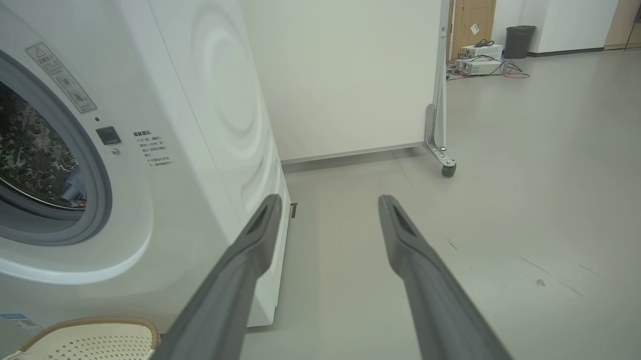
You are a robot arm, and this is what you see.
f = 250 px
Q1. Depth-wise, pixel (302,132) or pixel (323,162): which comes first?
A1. Pixel (302,132)

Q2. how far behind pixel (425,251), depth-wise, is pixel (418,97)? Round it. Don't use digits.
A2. Ninety-nine centimetres

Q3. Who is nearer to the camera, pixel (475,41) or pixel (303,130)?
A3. Pixel (303,130)

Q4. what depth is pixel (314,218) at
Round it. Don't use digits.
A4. Ninety-one centimetres

